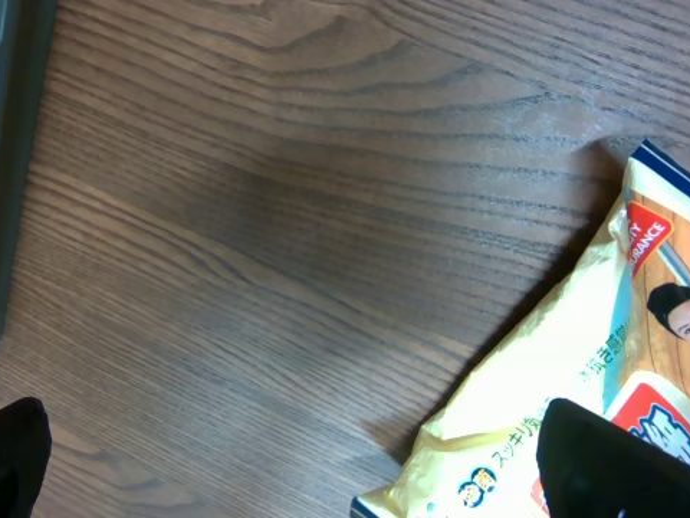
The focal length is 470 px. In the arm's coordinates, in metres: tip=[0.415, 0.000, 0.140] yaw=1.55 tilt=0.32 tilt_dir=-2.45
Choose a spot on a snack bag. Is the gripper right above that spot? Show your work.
Snack bag: pixel (626, 344)
Spot straight below the gripper: (345, 266)
Error right in the image ≈ 0.114 m
Error up in the image ≈ -0.018 m
Image right, in the arm's axes = (cos(yaw), sin(yaw)) = (cos(1.55), sin(1.55)) = (0.021, 1.000)
Image up, in the arm's axes = (-sin(yaw), cos(yaw)) = (-1.000, 0.021)
Move = error right * image right + error up * image up = 0.114 * (0.021, 1.000) + (-0.018) * (-1.000, 0.021) = (0.020, 0.114) m
Goal = tip + move = (0.415, 0.000) + (0.020, 0.114) = (0.435, 0.114) m
Length of the move = sqrt(0.020^2 + 0.114^2) = 0.116 m
Lined up (within 0.02 m)? 0.116 >= 0.02, so no
